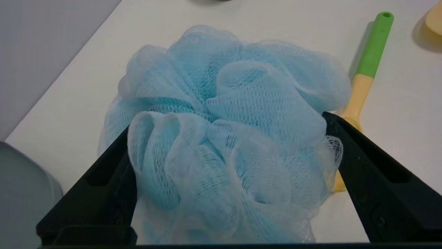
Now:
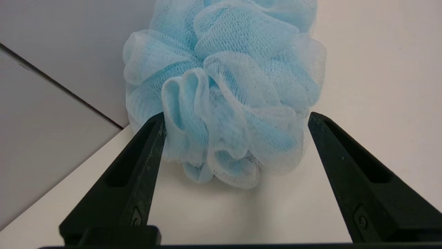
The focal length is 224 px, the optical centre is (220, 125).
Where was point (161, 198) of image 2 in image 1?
out of view
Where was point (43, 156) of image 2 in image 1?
out of view
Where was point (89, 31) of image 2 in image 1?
out of view
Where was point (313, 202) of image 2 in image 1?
out of view
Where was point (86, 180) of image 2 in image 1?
out of view
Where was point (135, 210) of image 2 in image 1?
on the gripper
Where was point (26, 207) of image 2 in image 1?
out of view
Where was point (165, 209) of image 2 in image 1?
out of view
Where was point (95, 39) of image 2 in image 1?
out of view
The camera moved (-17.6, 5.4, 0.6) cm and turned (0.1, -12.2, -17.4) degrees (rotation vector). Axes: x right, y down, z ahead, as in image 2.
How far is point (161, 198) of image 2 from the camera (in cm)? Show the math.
In image 1: out of view, so can't triangulate
Estimated depth ≈ 20.8 cm
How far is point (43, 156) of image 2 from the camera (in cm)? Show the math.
In image 1: out of view, so can't triangulate
Estimated depth ≈ 21.1 cm
